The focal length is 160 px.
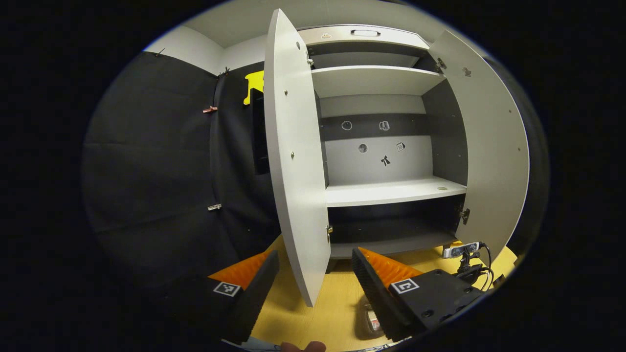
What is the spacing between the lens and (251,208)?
0.94 m

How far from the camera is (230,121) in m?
0.86

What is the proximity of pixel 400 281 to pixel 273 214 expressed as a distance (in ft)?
3.18

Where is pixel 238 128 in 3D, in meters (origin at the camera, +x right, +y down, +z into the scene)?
(-0.473, -0.359, 0.878)

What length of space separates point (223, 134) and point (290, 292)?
103.0cm

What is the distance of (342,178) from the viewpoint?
67.8cm

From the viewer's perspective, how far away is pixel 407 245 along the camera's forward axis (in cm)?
38.9

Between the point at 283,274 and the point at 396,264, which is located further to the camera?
the point at 283,274

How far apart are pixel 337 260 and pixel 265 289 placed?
0.54 meters

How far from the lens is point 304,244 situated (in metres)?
0.22

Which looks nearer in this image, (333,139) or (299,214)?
(299,214)

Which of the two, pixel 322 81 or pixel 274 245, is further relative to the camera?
pixel 274 245

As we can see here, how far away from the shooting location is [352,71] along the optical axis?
0.37 meters

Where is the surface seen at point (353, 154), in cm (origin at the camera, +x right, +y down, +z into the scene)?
(17.4, -11.4, 64.9)

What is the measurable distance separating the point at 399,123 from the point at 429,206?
1.495ft

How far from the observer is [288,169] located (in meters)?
0.19

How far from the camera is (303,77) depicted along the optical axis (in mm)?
285
